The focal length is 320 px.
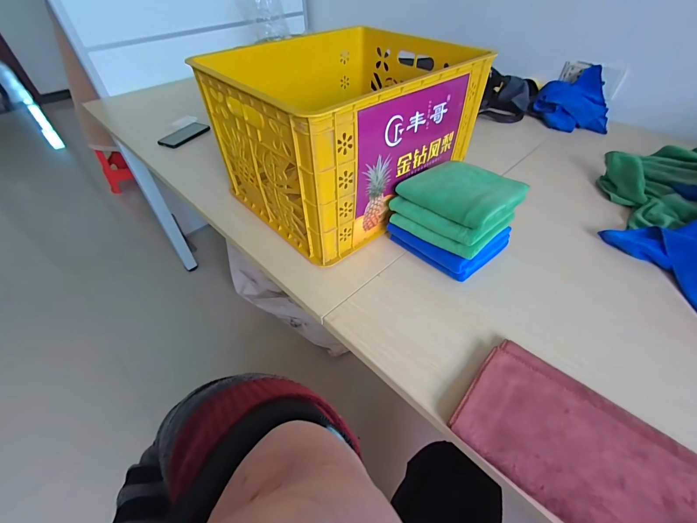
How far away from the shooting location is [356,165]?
502mm

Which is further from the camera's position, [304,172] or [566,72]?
[566,72]

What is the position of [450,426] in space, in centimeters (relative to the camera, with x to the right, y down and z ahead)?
(12.5, 20.3, 39.1)

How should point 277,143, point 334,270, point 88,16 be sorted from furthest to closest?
point 88,16, point 334,270, point 277,143

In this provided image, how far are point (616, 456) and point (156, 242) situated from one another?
199.9 centimetres

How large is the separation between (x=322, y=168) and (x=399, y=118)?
161 millimetres

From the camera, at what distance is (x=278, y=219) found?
2.179 ft

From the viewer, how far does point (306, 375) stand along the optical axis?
48.89 inches

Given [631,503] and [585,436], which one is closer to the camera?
[631,503]

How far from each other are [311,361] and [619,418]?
1003mm

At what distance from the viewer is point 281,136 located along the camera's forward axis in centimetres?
48.6

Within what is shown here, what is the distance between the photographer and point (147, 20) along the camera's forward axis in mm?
1509

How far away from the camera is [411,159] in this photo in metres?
0.592

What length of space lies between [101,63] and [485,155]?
164.1 centimetres

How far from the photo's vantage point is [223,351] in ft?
6.098

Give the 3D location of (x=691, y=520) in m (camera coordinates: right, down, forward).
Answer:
(0.353, 0.266, 0.327)

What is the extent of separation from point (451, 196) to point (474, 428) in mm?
342

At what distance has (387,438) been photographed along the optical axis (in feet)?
3.305

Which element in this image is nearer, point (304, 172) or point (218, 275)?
point (304, 172)

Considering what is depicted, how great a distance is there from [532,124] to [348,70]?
0.715m

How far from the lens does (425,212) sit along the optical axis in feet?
1.797

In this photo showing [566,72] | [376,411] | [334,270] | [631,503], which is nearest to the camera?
[631,503]

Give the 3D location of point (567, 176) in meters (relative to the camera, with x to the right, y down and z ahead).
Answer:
(0.563, -0.218, 0.818)
